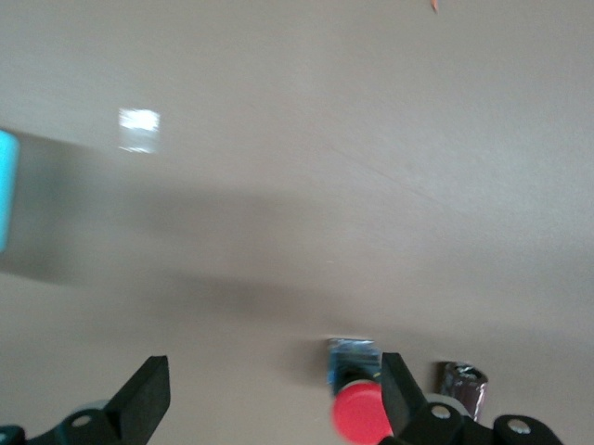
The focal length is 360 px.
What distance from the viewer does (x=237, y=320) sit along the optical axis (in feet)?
0.924

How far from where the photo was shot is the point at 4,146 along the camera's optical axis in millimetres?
256

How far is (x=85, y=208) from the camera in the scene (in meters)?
0.274

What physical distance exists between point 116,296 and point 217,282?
82 millimetres

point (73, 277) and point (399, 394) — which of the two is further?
point (73, 277)

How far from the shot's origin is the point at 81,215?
275mm

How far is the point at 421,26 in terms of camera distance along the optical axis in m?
0.253

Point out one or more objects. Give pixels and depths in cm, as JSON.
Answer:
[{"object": "red button", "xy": [361, 413], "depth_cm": 20.9}]

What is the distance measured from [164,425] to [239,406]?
2.56 inches

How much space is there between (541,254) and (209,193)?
255 millimetres

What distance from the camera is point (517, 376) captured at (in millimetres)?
281

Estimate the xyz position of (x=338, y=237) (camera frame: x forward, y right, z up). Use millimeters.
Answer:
(272, 29, -9)

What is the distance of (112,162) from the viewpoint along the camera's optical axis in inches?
10.62

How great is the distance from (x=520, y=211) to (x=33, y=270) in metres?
0.377

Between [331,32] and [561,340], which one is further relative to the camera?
[561,340]

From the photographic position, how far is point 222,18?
0.256m

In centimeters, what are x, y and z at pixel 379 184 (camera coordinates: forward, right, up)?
(26.7, 5.9, 3.1)

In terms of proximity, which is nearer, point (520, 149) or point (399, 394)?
point (399, 394)
